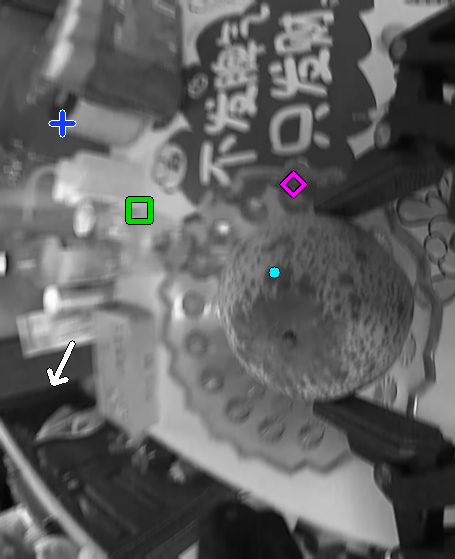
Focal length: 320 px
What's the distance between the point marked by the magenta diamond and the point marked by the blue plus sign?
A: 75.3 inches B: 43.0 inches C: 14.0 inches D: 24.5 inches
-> C
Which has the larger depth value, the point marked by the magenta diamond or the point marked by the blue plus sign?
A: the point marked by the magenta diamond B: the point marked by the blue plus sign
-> B
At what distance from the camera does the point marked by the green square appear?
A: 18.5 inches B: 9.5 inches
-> A
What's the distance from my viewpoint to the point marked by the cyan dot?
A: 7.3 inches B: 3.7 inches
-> B
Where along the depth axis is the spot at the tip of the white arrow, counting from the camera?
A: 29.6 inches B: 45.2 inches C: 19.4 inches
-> C
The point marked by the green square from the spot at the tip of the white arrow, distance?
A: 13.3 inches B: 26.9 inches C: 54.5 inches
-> A
